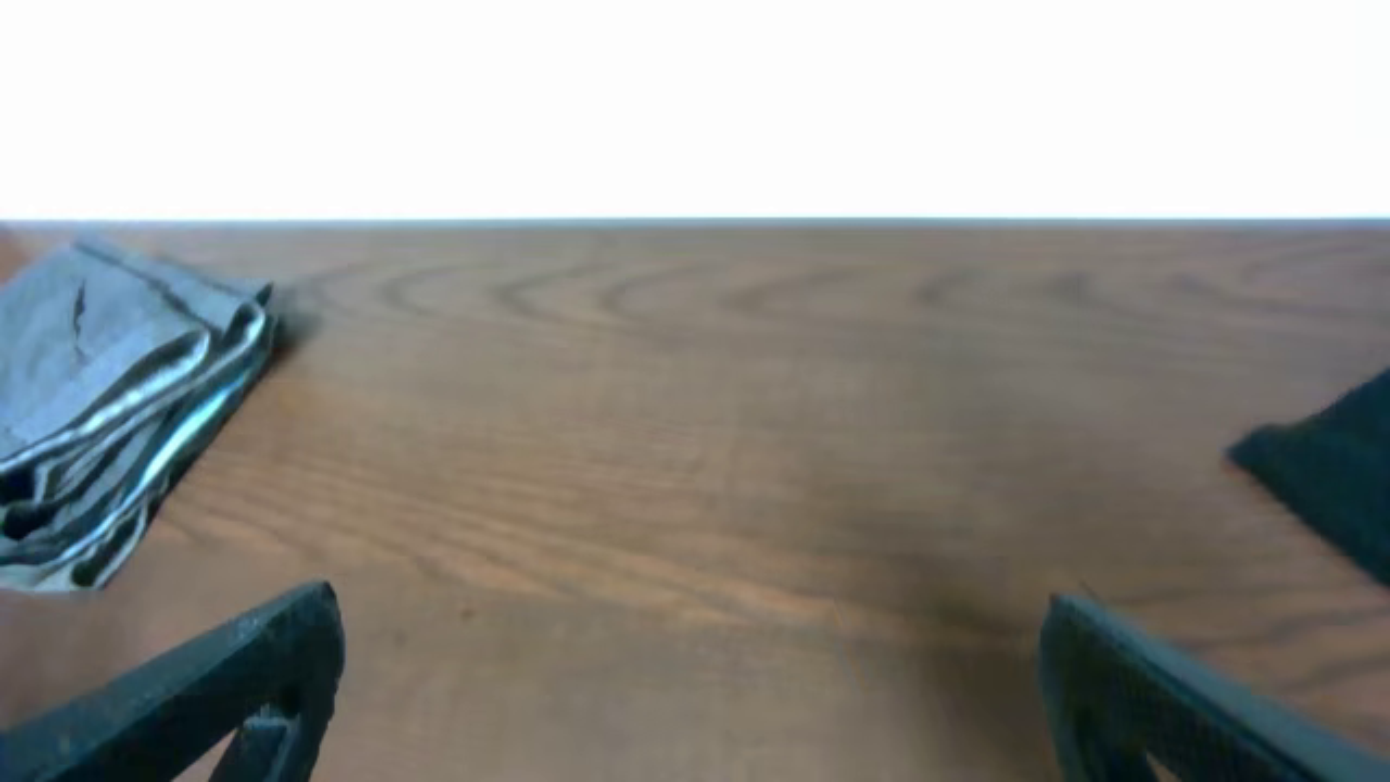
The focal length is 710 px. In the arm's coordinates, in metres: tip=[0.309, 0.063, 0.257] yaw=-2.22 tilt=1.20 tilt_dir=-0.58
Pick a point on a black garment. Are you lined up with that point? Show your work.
Black garment: pixel (1336, 470)
Where the gripper would land if lowered vertically: below the image
Offset right in the image ~ 0.290 m
Offset up in the image ~ 0.179 m
Image right, in the arm's axes = (cos(yaw), sin(yaw)) = (cos(-2.22), sin(-2.22)) = (-0.605, -0.797)
Image up, in the arm's axes = (-sin(yaw), cos(yaw)) = (0.797, -0.605)
Move = offset right * image right + offset up * image up = 0.290 * (-0.605, -0.797) + 0.179 * (0.797, -0.605) = (-0.033, -0.339) m
Goal = tip + move = (0.309, 0.063) + (-0.033, -0.339) = (0.276, -0.276) m
Distance to move = sqrt((-0.033)**2 + (-0.339)**2) = 0.341 m
Lined up (within 0.02 m)? 0.341 >= 0.02, so no
